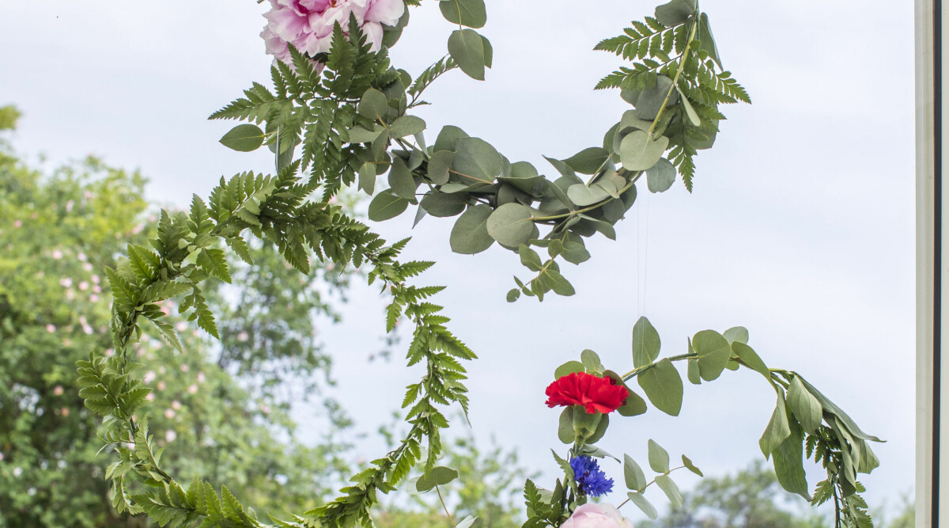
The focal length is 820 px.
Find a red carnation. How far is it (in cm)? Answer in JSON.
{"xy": [587, 393], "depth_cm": 61.0}
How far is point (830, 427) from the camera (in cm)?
63.0
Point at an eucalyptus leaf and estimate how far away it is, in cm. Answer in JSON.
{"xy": [775, 429], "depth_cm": 59.6}
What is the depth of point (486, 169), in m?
0.649
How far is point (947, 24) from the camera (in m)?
0.685
